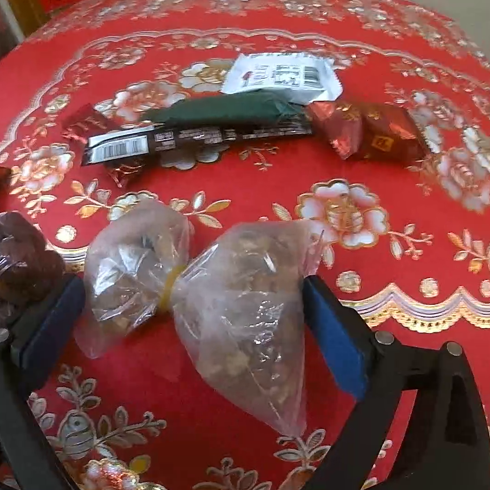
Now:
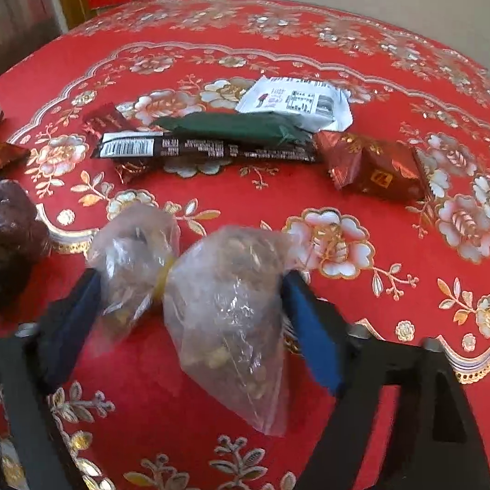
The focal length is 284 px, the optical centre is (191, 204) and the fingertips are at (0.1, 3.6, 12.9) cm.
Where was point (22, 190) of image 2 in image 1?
[22, 220]
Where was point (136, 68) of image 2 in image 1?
[106, 64]
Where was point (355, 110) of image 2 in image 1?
[340, 77]
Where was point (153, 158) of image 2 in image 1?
[149, 155]
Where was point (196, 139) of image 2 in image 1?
[191, 128]
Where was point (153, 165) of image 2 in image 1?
[149, 162]
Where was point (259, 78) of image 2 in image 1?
[238, 57]
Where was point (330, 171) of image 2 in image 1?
[332, 142]
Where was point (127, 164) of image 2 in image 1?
[121, 166]
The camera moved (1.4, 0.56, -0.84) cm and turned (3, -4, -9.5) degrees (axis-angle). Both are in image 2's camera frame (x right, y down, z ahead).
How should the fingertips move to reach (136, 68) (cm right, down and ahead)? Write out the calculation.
Same point in image 1: (106, 64)
Lens distortion: too large to triangulate
Estimated depth ≈ 27.6 cm
Right of the camera ≈ -5.9 cm
Down from the camera ≈ -14.7 cm
From the fingertips = (right, down, depth) − fingertips = (-5.9, -14.7, 27.6) − (0.1, 3.6, 12.9) = (-6.0, -18.3, 14.7) cm
Between the fingers? no
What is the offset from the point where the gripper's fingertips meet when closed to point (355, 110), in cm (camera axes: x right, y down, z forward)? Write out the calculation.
Same point in image 1: (340, 77)
Lens distortion: too large to triangulate
Estimated depth ≈ 19.9 cm
Right of the camera ≈ 13.7 cm
Down from the camera ≈ -7.9 cm
From the fingertips = (right, down, depth) − fingertips = (13.7, -7.9, 19.9) − (0.1, 3.6, 12.9) = (13.6, -11.5, 7.0) cm
Between the fingers? no
